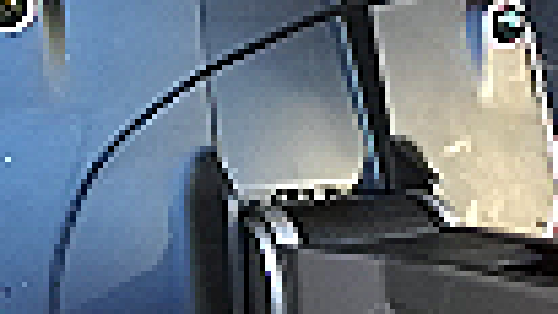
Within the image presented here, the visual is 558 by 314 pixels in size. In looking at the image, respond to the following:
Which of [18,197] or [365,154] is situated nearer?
[18,197]

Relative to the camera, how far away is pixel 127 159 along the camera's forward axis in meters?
0.402

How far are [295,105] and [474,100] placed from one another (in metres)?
0.212

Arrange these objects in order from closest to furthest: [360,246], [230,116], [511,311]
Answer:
[511,311] → [360,246] → [230,116]

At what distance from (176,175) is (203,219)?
0.045m

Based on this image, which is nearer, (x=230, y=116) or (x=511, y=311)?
(x=511, y=311)

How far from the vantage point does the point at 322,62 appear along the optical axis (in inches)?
21.49

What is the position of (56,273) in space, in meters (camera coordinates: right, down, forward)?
(-0.174, 0.091, 0.363)

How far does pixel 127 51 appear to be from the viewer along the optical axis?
0.421 m

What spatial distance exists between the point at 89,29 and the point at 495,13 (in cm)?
45.7

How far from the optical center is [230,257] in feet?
1.252

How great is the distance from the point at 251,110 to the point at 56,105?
0.613 ft

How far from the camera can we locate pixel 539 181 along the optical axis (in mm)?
590

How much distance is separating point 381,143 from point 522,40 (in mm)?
238

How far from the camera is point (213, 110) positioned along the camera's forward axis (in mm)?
472

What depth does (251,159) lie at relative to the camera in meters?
0.474

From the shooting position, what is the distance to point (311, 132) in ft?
1.682

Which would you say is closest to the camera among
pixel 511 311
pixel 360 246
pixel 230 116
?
pixel 511 311

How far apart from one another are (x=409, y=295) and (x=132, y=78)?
0.953 ft

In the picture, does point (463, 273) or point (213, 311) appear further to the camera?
point (213, 311)

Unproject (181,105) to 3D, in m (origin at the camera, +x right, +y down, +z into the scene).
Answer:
(-0.088, -0.046, 0.431)

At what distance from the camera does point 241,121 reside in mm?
481

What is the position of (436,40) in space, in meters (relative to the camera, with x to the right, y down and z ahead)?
(0.175, -0.131, 0.570)
